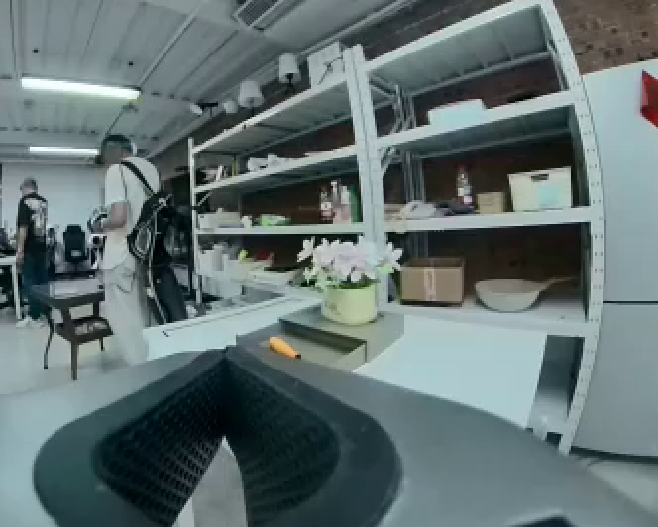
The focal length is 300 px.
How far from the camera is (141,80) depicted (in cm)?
246.7

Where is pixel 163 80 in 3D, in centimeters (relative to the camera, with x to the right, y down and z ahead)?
(-182.0, -213.3, 269.1)

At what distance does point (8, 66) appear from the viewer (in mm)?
1444

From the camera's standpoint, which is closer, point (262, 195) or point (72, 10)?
point (72, 10)

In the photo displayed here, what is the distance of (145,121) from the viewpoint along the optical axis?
3780 millimetres

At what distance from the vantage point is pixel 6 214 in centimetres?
347.8

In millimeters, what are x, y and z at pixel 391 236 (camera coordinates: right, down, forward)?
(423, -173, 2113)

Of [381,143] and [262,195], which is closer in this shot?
[381,143]

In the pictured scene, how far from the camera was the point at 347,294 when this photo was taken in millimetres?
682

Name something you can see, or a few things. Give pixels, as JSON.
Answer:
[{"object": "screwdriver", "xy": [284, 349]}]

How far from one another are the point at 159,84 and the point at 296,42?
191.2cm

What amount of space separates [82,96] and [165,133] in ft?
5.769

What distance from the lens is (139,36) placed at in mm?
1842

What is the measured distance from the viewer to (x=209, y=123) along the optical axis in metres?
3.508

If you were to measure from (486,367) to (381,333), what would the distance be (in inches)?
8.30

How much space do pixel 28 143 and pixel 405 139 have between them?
5564 millimetres

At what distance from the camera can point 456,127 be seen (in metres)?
1.259
